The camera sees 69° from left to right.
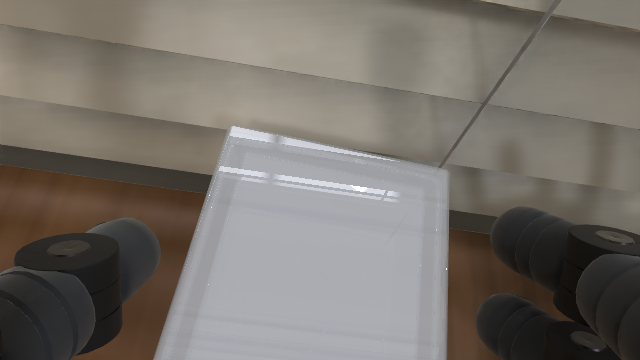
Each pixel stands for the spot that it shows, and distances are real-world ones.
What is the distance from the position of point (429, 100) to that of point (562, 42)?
5.7cm

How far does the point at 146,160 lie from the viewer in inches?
9.49

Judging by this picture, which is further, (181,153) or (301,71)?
(181,153)

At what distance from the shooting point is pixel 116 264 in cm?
12.2

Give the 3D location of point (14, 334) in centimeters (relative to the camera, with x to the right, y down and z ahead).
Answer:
(-6.0, 3.1, 9.2)

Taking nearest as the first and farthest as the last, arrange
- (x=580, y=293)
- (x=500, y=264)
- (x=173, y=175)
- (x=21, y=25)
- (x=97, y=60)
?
(x=580, y=293) → (x=21, y=25) → (x=97, y=60) → (x=500, y=264) → (x=173, y=175)

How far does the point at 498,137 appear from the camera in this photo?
0.214 metres

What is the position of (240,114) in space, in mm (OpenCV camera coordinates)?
(-35, -29, 206)

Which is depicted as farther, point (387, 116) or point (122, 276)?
point (387, 116)

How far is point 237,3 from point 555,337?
148mm

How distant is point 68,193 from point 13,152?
2.97 inches

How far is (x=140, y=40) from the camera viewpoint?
167 millimetres

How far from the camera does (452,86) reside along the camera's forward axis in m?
0.176

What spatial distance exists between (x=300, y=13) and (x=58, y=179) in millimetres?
147

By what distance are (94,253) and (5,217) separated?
12.7 cm

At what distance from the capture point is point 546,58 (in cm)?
17.5

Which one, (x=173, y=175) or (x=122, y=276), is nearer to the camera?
(x=122, y=276)

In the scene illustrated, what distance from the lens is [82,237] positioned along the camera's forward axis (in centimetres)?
12.9

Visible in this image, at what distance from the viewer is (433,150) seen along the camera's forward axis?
0.214 metres

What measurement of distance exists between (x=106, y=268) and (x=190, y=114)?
0.333ft

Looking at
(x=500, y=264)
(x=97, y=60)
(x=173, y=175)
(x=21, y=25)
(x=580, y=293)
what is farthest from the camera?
(x=173, y=175)

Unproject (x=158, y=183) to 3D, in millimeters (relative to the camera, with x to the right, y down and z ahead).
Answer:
(-96, 2, 276)

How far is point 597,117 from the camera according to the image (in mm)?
181
